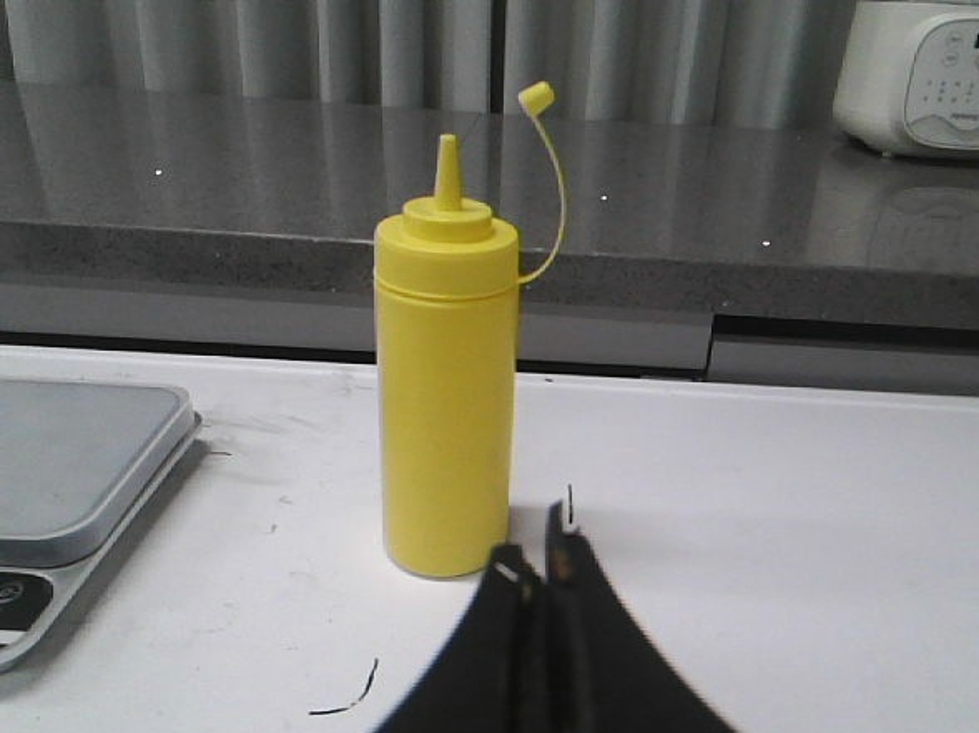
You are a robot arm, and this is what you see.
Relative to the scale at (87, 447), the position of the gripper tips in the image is lower.
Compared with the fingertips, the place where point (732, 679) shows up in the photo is lower.
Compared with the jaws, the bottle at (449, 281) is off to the left.
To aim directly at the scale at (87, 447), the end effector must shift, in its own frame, down.
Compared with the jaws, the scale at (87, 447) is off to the left.
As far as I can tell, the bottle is 12.8 inches from the camera.
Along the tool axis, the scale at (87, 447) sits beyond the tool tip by 10.9 inches.
